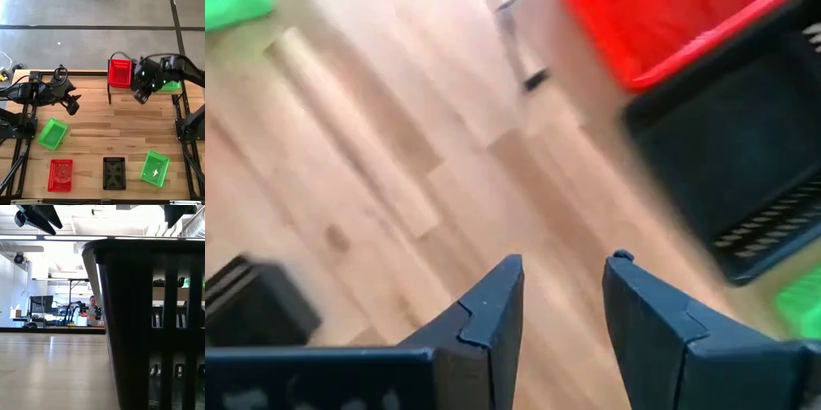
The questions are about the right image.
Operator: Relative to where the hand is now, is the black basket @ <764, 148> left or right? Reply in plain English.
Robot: Right, I think.
